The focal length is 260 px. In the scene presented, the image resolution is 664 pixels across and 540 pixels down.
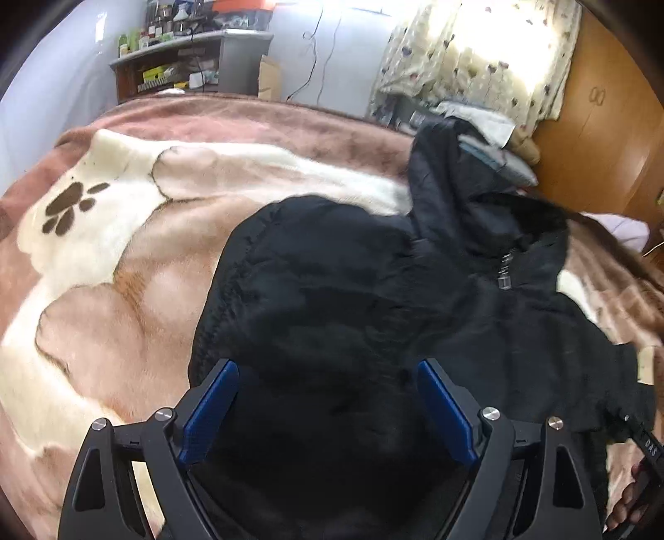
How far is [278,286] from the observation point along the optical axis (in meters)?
0.14

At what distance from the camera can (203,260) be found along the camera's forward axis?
21.4cm

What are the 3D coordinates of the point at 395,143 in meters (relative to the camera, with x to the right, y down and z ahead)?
(0.123, -0.278, 0.413)

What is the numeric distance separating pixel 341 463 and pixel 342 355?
0.06m

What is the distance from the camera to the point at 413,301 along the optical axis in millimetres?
144

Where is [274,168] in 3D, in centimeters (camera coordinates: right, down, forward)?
(-7.4, -16.5, 31.1)

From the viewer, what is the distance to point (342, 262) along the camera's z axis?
141mm

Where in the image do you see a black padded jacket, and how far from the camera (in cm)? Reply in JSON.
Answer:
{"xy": [373, 299], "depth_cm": 13.8}

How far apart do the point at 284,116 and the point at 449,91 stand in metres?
1.03

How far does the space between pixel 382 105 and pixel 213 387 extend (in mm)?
1321

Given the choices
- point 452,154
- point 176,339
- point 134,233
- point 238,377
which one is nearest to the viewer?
point 238,377

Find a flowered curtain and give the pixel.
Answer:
(489, 58)

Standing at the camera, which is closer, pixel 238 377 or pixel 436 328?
pixel 238 377

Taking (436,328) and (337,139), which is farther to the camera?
(337,139)

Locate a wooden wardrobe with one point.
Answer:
[602, 124]

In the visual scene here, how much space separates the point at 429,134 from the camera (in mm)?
260

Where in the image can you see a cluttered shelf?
[187, 62]

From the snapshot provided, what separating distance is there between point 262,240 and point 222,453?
0.13m

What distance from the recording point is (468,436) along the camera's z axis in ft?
0.21

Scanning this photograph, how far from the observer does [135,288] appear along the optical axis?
0.598 feet

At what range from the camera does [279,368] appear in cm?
12.4
